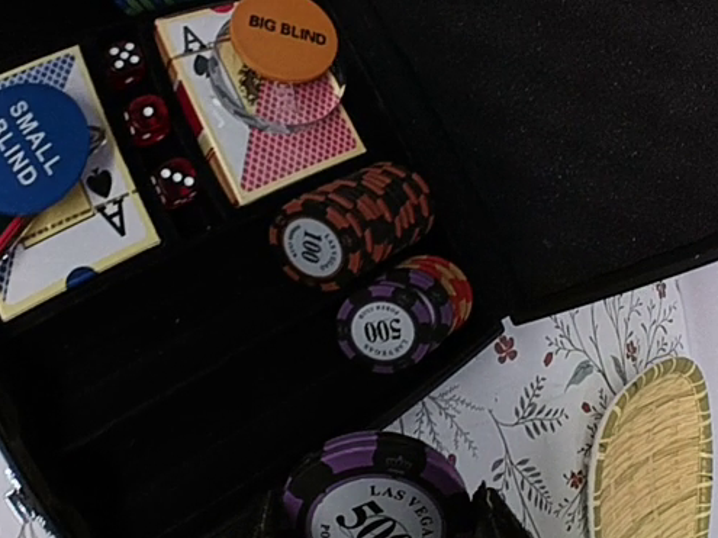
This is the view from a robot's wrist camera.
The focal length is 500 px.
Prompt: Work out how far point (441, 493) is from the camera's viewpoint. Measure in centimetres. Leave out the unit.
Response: 8.3

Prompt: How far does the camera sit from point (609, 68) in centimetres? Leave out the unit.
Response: 16.6

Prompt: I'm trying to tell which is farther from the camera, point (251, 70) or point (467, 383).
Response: point (467, 383)

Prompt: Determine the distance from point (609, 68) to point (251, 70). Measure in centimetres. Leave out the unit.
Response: 14.3

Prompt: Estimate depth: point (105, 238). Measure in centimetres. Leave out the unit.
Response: 15.9

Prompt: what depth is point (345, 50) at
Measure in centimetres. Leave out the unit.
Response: 20.6

